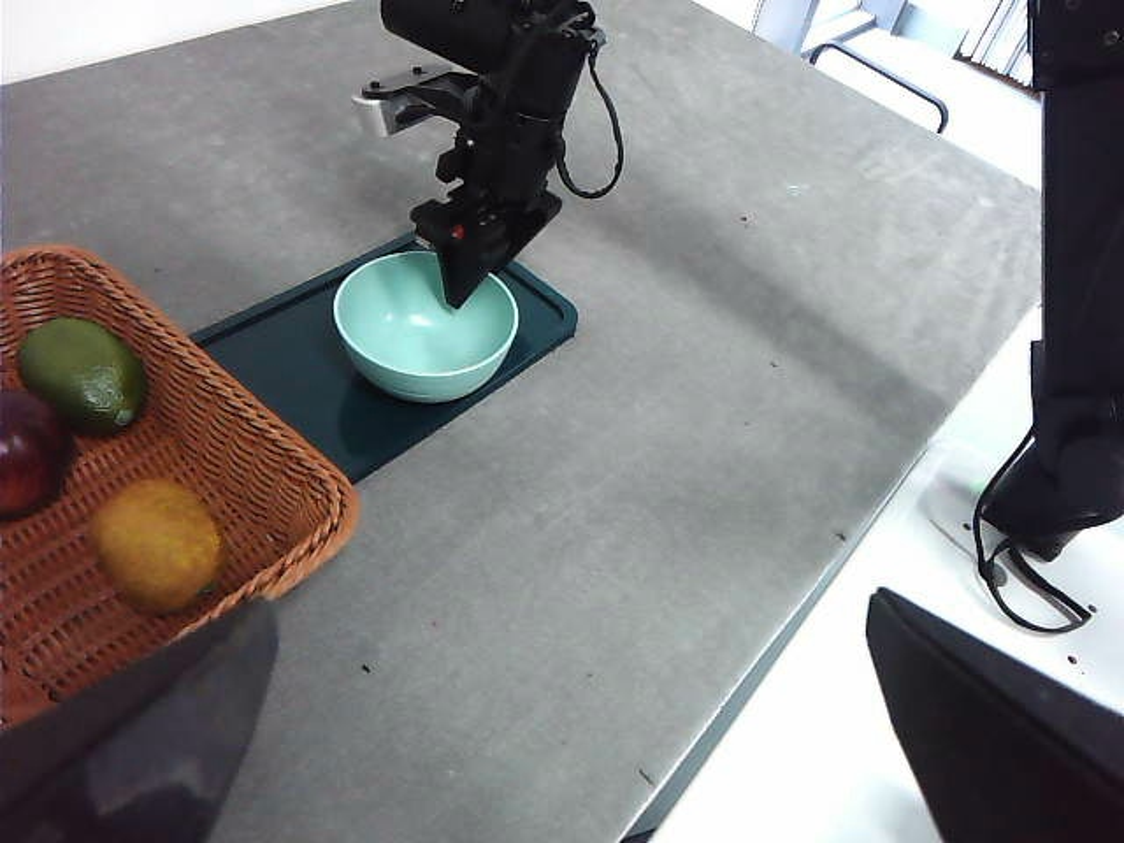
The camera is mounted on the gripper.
Operator: Before the grasp: does the green fruit near (x=81, y=373) fit within a 8 cm grip aperture?
(A) No (B) Yes
Robot: (B) Yes
Operator: Work out how long the green fruit near (x=81, y=373) is.
(A) 7.6 cm (B) 3.4 cm (C) 1.6 cm (D) 0.7 cm
Robot: (A) 7.6 cm
Operator: dist the brownish-orange oval fruit near (x=155, y=547) to the dark purple fruit near (x=30, y=450)?
(A) 14.3 cm (B) 5.6 cm (C) 9.0 cm (D) 3.5 cm
Robot: (C) 9.0 cm
Operator: distance from camera to the brownish-orange oval fruit?
(A) 12.2 cm (B) 6.8 cm (C) 39.3 cm (D) 21.9 cm
Robot: (C) 39.3 cm
